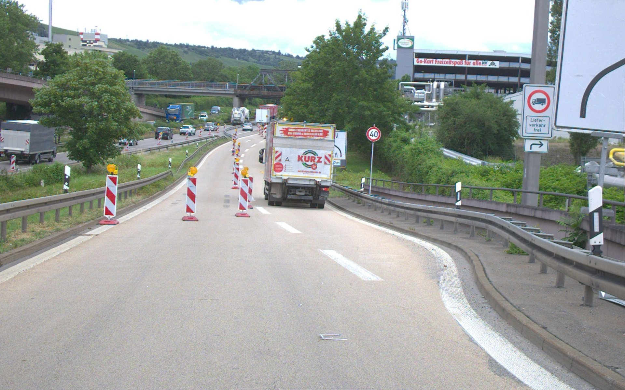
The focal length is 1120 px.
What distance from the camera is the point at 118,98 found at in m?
68.3

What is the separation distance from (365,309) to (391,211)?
28.7 metres

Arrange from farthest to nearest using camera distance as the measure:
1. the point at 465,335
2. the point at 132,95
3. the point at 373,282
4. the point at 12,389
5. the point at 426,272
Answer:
the point at 132,95
the point at 426,272
the point at 373,282
the point at 465,335
the point at 12,389

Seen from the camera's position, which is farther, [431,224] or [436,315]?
[431,224]

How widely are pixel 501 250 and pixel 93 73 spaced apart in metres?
52.2

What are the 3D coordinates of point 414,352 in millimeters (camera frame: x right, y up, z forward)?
(905, -1398, 9701)

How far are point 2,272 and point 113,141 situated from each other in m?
55.7

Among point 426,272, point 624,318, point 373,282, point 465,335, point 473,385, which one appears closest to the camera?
point 473,385

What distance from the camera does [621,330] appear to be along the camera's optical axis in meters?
10.7

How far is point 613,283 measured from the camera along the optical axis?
10.1 metres

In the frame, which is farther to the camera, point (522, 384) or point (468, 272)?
point (468, 272)

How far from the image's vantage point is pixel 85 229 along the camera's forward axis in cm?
2434

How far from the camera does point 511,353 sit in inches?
388

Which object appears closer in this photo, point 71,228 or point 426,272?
point 426,272

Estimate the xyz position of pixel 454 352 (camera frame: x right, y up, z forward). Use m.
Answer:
(1.26, -1.41, 9.74)

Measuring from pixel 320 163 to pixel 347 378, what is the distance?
3641cm

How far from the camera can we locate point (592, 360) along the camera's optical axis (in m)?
8.86

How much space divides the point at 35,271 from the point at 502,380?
29.6 feet

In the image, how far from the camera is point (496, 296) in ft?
45.1

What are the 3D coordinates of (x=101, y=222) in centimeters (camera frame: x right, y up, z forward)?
(-507, -76, 2708)

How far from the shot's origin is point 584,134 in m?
12.2

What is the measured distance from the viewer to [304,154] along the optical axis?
4471 centimetres

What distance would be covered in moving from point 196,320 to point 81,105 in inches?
2457
